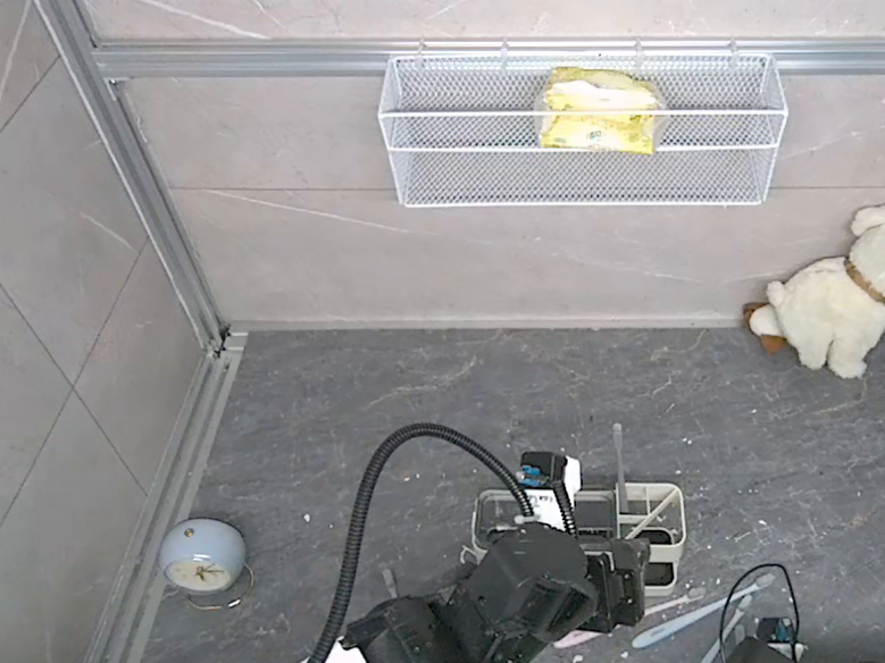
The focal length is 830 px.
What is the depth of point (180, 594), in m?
0.95
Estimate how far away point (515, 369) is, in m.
1.19
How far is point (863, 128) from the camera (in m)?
1.02
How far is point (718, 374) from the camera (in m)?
1.18
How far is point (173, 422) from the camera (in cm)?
118.8
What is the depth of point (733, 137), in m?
0.91
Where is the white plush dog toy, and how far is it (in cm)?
(835, 311), 111.3 cm
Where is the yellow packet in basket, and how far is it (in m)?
(589, 106), 0.891 m
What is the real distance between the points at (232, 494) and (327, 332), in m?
0.30
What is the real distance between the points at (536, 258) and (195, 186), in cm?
46.1
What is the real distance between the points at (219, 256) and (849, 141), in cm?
85.9
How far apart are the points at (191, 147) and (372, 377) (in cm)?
37.3
